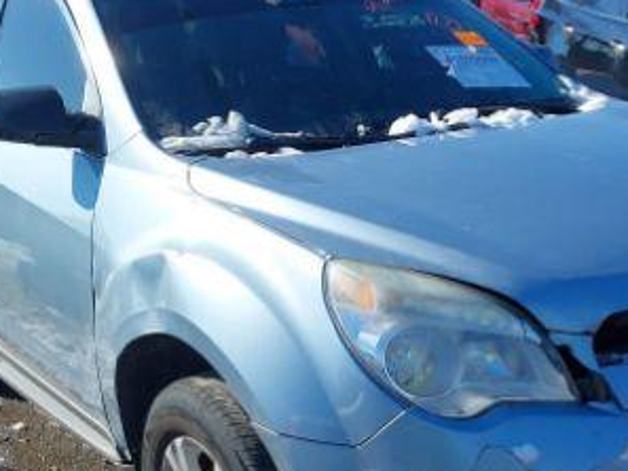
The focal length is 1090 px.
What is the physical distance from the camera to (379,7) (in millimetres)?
3854

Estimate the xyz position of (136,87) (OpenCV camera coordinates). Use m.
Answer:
(-0.51, -0.42, 3.21)

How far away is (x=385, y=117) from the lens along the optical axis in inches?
132

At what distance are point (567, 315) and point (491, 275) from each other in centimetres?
17

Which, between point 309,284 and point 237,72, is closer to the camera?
point 309,284

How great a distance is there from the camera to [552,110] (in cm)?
352

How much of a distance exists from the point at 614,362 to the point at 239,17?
75.7 inches

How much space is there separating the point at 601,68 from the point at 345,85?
5.41m

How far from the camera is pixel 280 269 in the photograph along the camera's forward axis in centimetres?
237

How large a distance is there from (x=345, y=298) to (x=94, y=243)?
1.07 metres

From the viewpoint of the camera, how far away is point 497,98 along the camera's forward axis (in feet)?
11.7

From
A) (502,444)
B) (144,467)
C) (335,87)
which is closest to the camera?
(502,444)

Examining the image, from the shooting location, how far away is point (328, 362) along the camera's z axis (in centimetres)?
219

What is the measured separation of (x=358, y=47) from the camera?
3638mm

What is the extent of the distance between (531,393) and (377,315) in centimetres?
35

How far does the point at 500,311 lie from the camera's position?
216 centimetres

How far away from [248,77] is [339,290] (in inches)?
50.8

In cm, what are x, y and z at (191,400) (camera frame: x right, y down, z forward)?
(-29, 39, 257)

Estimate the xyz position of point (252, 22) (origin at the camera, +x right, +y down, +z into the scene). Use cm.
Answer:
(-19, -68, 357)

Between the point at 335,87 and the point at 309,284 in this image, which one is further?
the point at 335,87

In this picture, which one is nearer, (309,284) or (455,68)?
(309,284)

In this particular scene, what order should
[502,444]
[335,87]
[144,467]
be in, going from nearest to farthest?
[502,444] → [144,467] → [335,87]

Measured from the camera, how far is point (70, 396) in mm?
3438
